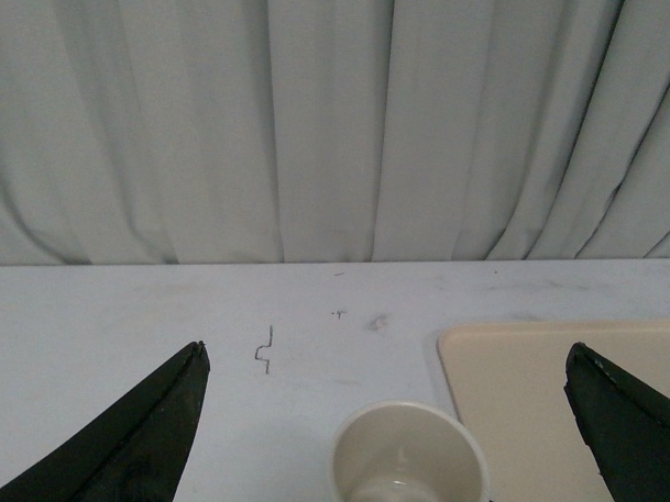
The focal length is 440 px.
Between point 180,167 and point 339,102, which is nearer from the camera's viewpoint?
point 339,102

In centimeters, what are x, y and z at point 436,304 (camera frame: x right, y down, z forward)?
(12.2, 6.5, 52.8)

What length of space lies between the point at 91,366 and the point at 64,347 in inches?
1.97

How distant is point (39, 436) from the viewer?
37.3 centimetres

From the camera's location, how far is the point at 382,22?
42.7cm

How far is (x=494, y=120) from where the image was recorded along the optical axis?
1.621 ft

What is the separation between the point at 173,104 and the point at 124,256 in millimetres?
233

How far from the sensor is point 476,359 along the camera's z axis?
450 millimetres

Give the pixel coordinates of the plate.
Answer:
(516,401)

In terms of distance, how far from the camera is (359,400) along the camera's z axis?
0.41 m

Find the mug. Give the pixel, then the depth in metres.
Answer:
(407, 457), 0.327 metres

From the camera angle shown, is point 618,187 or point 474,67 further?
point 618,187

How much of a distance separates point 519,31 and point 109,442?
50.4 centimetres

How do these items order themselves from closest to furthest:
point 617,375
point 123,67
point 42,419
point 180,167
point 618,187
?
point 617,375 < point 42,419 < point 123,67 < point 180,167 < point 618,187

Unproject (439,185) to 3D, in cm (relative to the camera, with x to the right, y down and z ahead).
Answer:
(12.7, -8.0, 53.3)

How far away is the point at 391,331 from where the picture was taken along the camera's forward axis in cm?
48.8

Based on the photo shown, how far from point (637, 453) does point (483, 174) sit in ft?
1.61

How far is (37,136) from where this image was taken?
18.90 inches

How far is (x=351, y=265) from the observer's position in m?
0.60
